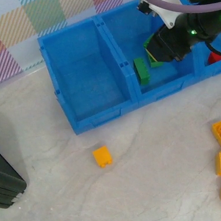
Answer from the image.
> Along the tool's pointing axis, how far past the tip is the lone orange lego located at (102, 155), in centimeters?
Roughly 32.1 cm.
